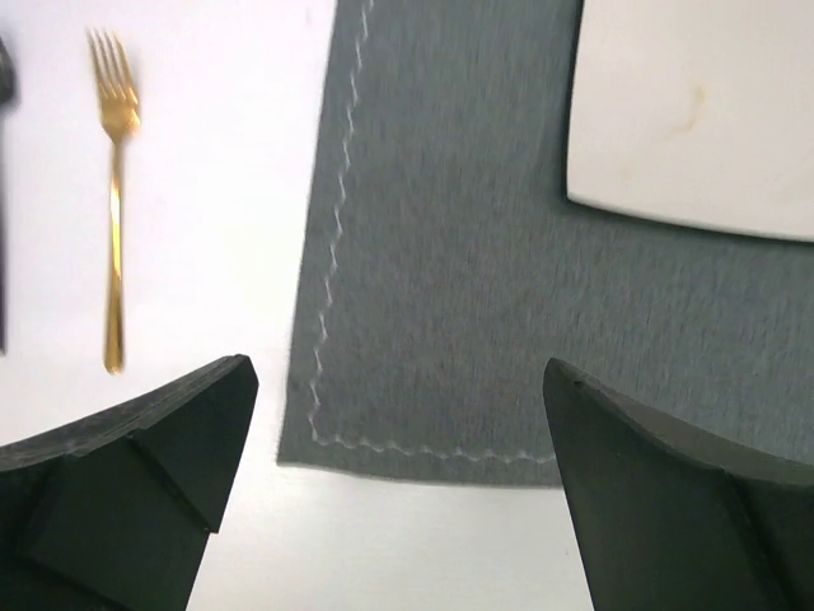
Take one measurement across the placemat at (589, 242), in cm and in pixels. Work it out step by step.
Physical span ≈ 31.9 cm
Opposite edges: (305, 242), (775, 242)
Span in the image = 775 − 305 = 470 px
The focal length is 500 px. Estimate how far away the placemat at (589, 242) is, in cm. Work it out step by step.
Distance from the camera = focal length × physical span ÷ span in the image = 500 × 31.9 ÷ 470 = 33.9 cm
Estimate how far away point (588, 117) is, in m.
0.327
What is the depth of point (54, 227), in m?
0.327
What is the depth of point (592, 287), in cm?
33.8
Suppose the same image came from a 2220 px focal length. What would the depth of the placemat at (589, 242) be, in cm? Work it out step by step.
Distance from the camera = focal length × physical span ÷ span in the image = 2220 × 31.9 ÷ 470 = 150.7 cm
